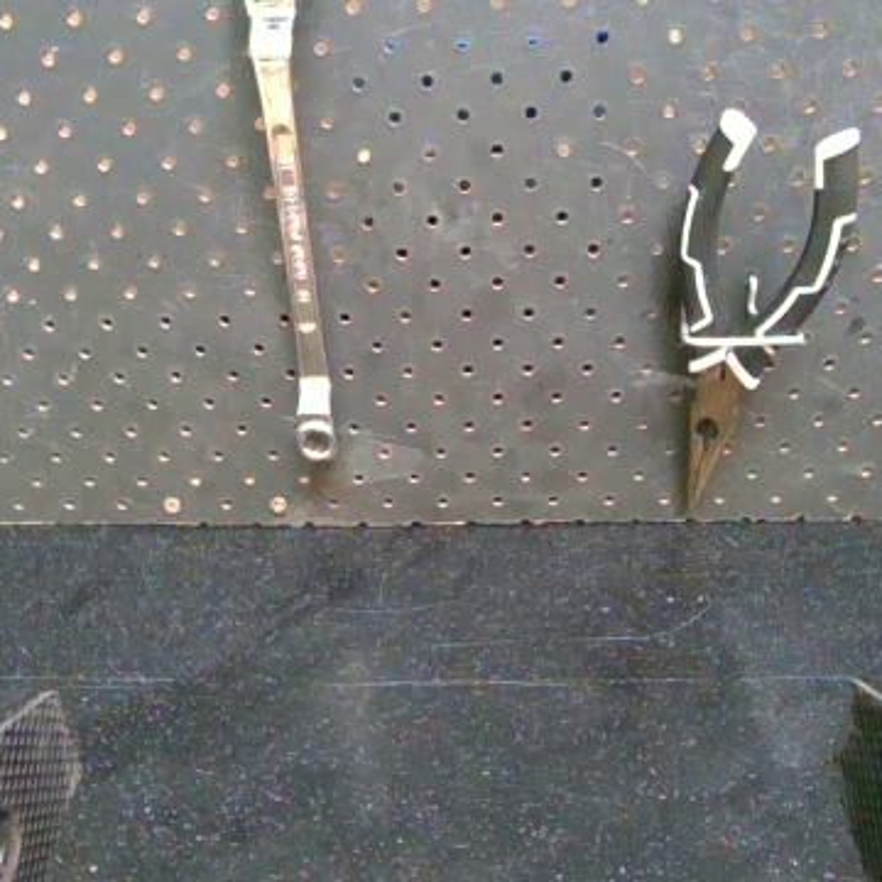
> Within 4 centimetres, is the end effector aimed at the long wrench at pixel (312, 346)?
No.
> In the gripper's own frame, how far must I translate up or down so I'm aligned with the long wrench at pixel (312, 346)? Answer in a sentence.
The gripper's vertical error to the long wrench at pixel (312, 346), expressed in its own frame, is 3.7 centimetres down.
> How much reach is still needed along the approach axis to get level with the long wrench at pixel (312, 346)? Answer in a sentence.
The approach-axis offset between the TCP and the long wrench at pixel (312, 346) is 23.8 centimetres.
